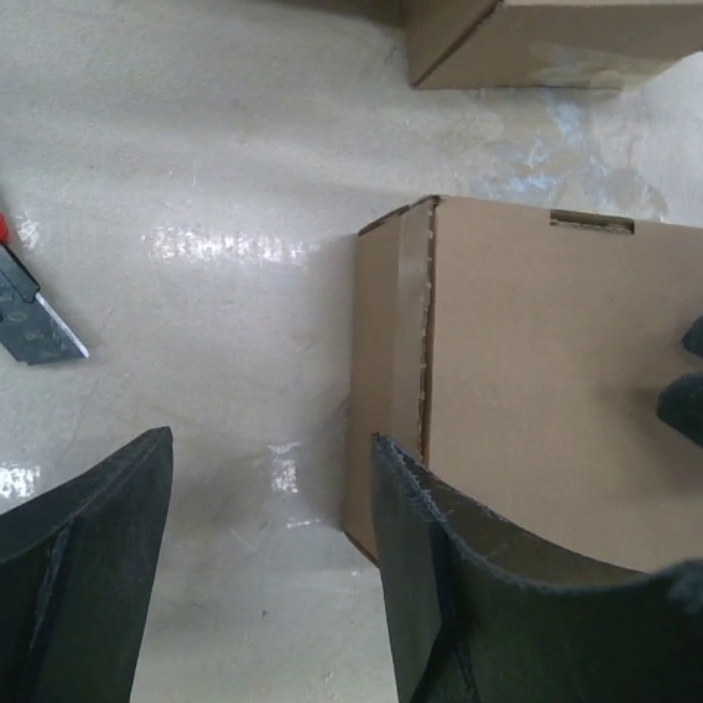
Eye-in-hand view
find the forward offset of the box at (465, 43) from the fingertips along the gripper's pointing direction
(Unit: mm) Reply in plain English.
Roughly 111mm.
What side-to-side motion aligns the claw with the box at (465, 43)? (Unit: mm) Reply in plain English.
Best guess: 60mm right.
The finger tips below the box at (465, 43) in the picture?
Yes.
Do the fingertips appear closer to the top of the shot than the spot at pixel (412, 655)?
Yes.
